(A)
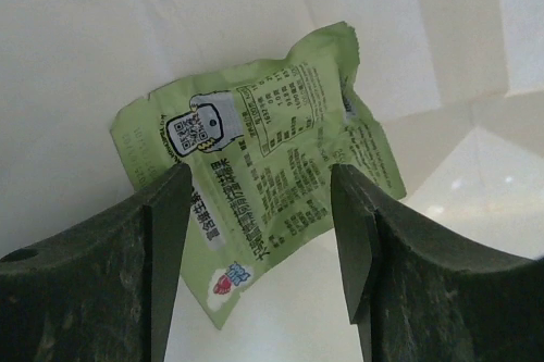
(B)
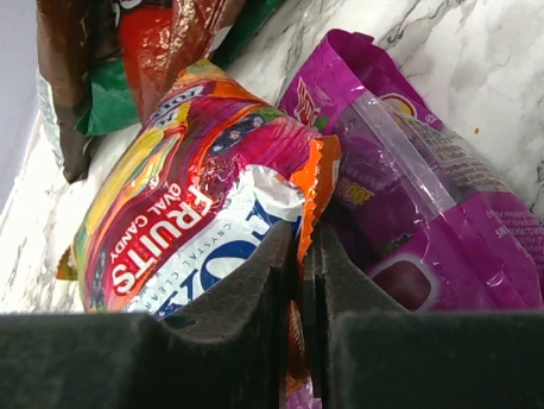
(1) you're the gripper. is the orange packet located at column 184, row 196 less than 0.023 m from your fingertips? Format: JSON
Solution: {"result": false}
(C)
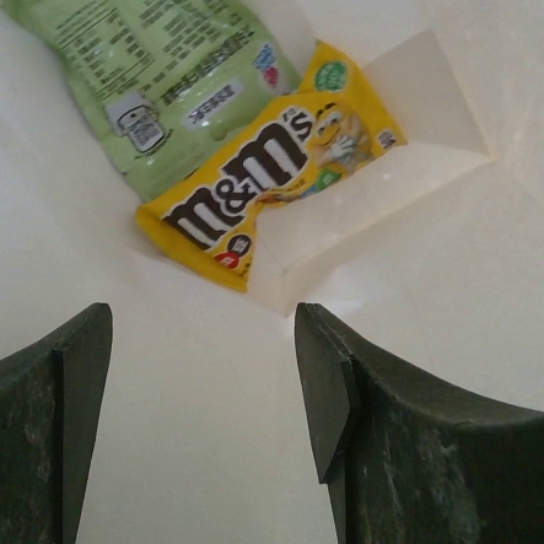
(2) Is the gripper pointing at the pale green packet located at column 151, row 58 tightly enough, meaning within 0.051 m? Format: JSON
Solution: {"result": true}
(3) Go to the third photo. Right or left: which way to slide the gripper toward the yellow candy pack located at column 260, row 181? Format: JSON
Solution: {"result": "right"}
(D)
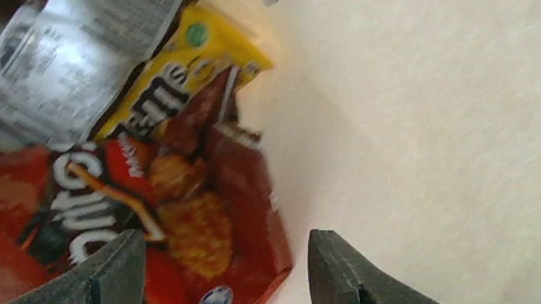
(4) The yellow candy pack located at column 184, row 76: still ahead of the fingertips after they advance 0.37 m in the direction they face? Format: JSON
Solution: {"result": false}
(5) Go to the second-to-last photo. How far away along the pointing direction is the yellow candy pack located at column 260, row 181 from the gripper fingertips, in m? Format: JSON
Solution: {"result_m": 0.094}
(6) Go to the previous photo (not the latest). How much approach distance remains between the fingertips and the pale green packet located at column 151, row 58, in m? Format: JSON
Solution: {"result_m": 0.126}
